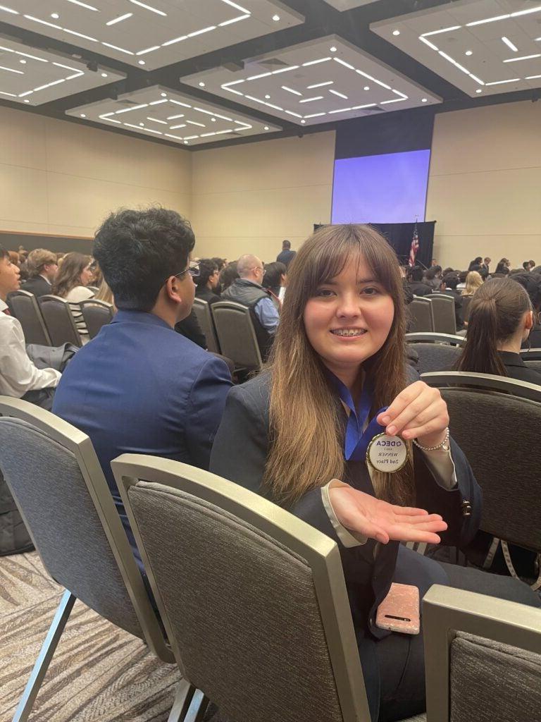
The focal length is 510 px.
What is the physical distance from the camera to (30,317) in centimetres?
414

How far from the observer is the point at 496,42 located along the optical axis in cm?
761

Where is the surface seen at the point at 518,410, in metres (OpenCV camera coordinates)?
(0.61, 0.12, 1.25)

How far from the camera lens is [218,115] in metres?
12.1

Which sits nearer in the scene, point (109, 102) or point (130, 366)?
point (130, 366)

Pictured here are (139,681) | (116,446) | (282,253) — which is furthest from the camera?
(282,253)

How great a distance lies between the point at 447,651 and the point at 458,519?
0.69 metres

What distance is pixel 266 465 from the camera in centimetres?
97

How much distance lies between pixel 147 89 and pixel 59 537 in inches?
435

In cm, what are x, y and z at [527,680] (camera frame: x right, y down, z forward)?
(20, 25, 40)

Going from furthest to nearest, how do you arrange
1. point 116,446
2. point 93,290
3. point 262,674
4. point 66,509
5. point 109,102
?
1. point 109,102
2. point 93,290
3. point 116,446
4. point 66,509
5. point 262,674

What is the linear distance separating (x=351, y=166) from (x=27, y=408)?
13505 mm

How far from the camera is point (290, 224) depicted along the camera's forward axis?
1480 centimetres

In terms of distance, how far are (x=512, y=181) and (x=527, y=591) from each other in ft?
38.8

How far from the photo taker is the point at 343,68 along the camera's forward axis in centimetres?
880

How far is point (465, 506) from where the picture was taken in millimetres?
1050

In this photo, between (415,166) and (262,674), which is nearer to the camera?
(262,674)

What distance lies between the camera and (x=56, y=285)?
168 inches

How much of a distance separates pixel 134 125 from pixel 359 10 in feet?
26.2

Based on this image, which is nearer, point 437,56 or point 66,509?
point 66,509

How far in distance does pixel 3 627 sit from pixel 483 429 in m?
1.64

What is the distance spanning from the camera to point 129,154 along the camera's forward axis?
1533cm

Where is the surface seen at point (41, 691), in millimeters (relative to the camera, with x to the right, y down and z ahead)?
(-648, 933, 1446)
